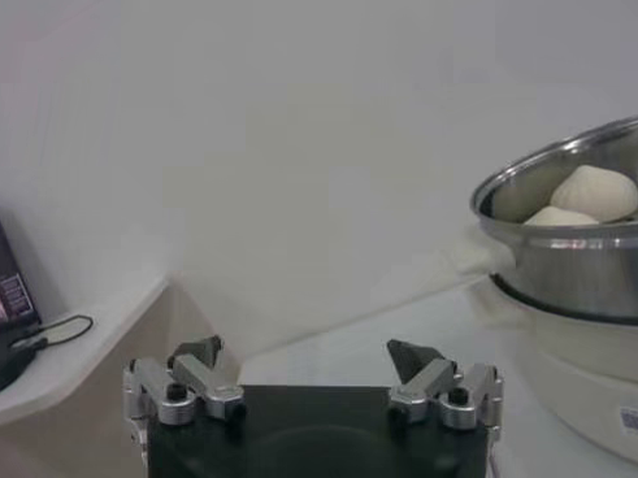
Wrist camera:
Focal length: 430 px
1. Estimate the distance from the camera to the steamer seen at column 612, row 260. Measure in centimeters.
I'd say 29.0 centimeters.
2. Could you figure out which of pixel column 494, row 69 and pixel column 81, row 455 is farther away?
Pixel column 81, row 455.
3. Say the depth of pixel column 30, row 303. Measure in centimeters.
Roughly 73.5 centimeters from the viewpoint.
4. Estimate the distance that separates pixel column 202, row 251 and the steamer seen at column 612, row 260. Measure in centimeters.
About 61.4 centimeters, straight-line.
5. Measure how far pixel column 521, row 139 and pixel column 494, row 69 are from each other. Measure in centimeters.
Just about 11.7 centimeters.
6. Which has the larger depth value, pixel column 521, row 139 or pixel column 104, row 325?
That's pixel column 521, row 139.
